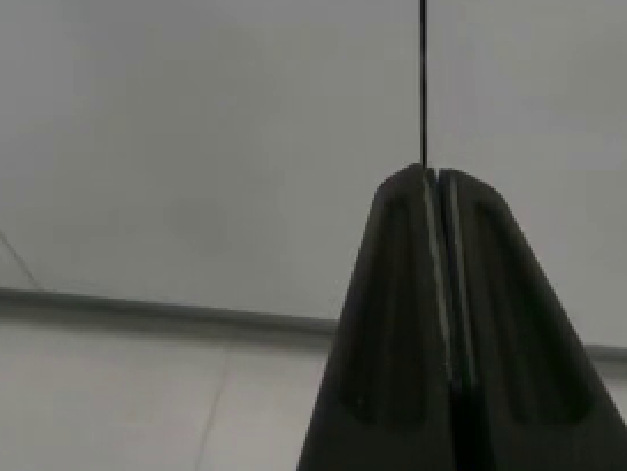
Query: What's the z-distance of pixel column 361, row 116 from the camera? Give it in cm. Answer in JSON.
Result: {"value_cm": 54.7}
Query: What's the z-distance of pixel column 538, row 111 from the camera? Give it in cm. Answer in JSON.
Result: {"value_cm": 51.8}
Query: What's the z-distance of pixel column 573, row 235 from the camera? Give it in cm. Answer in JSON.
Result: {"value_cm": 62.2}
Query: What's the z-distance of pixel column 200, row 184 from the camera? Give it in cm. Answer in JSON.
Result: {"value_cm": 63.4}
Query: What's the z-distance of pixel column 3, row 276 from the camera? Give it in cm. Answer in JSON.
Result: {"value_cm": 79.2}
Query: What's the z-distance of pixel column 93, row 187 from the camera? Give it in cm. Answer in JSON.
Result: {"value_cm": 65.6}
